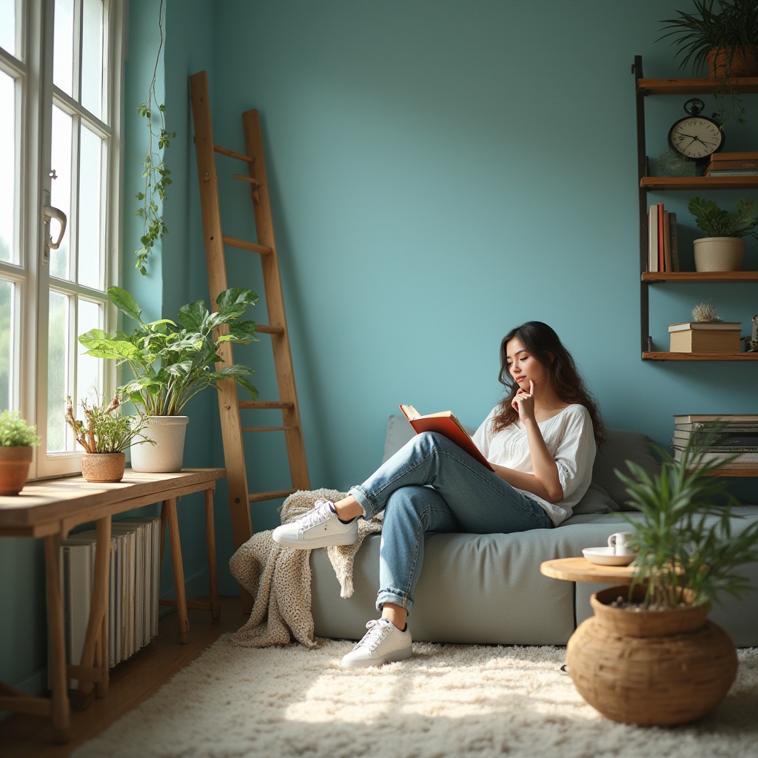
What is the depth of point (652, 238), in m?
2.953
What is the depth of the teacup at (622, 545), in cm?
185.1
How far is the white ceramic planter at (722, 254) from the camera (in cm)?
289.8
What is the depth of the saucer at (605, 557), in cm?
185.7
